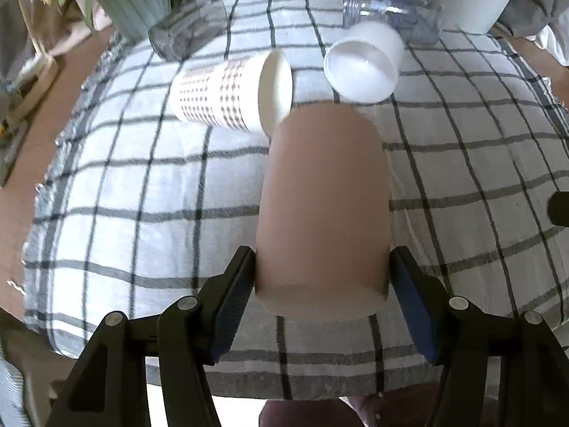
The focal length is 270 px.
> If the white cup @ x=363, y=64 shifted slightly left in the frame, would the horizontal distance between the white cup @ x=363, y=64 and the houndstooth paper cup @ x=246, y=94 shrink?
yes
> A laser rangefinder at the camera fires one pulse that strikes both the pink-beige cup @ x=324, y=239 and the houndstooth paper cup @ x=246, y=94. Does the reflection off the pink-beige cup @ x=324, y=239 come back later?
no
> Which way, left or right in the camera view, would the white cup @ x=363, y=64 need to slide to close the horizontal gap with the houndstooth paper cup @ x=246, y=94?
left
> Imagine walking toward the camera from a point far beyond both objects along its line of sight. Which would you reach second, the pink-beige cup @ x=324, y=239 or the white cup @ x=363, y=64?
the pink-beige cup
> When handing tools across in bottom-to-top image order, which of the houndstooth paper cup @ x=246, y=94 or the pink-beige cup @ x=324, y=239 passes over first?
the pink-beige cup
